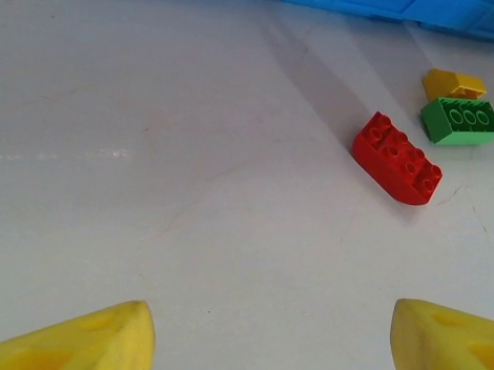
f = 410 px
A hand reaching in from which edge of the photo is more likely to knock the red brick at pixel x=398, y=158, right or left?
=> right
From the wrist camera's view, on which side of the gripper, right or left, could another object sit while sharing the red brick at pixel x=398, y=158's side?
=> right
